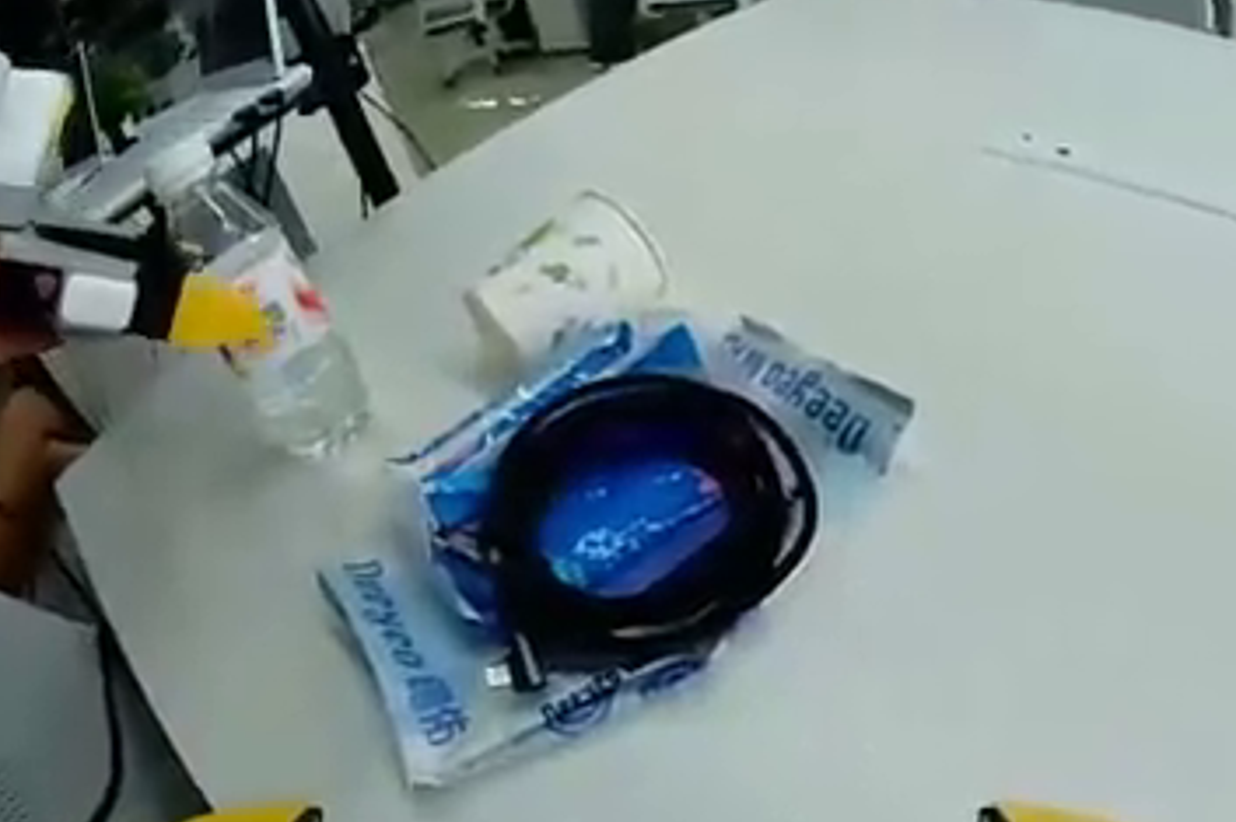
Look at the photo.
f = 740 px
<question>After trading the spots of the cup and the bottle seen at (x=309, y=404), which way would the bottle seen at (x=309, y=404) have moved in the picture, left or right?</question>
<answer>right</answer>
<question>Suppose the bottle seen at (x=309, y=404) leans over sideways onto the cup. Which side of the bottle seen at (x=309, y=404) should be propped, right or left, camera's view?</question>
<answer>right</answer>
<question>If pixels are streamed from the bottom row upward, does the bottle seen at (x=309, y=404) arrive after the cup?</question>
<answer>no</answer>
